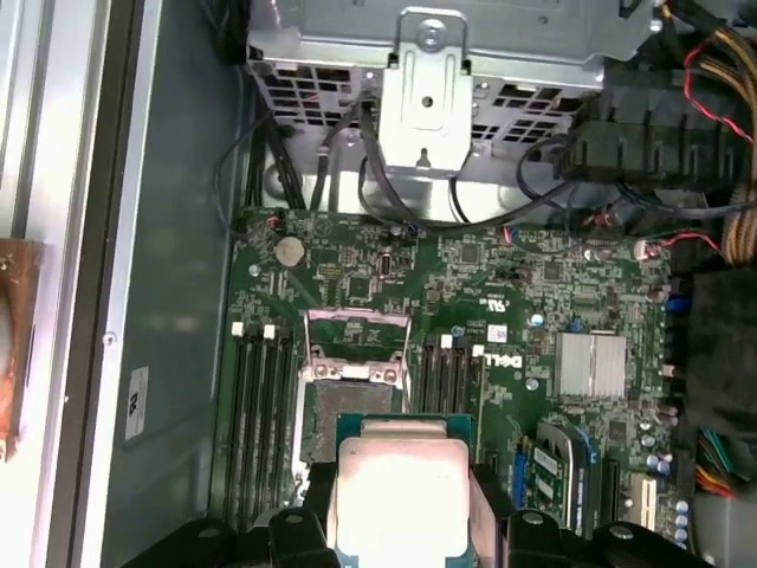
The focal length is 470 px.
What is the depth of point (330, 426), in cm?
31.2
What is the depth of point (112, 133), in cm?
17.2
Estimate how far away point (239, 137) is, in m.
0.303
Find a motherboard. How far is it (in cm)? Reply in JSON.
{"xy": [356, 314], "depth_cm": 31.5}
